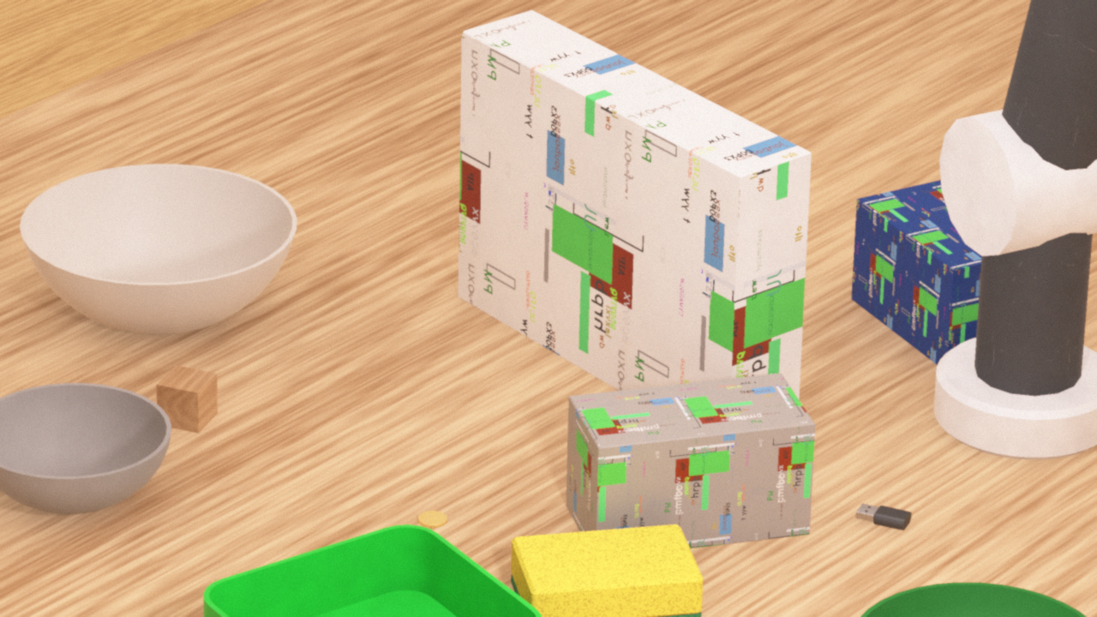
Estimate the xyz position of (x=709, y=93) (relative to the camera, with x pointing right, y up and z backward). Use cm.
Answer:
(11.8, 15.8, -355.9)

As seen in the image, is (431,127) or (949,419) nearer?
(949,419)

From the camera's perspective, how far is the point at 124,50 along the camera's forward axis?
5303 mm

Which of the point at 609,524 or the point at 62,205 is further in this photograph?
the point at 62,205

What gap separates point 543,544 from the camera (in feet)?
9.512

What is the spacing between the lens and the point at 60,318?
3.217m

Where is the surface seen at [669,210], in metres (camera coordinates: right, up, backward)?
(0.076, 0.062, -3.045)

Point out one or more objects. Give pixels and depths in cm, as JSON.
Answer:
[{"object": "sponge", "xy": [608, 573], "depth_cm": 287.0}, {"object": "plug", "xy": [884, 516], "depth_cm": 298.6}]

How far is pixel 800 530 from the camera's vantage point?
297.5 centimetres

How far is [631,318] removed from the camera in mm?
3109

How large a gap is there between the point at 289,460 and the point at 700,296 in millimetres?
278

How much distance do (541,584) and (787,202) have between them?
1.042 feet

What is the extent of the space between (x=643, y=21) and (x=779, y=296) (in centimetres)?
66.9

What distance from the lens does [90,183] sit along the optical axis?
10.731 feet

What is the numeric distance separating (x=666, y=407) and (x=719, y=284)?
10.7 cm

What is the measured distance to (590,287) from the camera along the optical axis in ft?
10.282

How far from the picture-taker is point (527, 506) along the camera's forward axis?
3.003 metres

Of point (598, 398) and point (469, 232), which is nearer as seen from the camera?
point (598, 398)
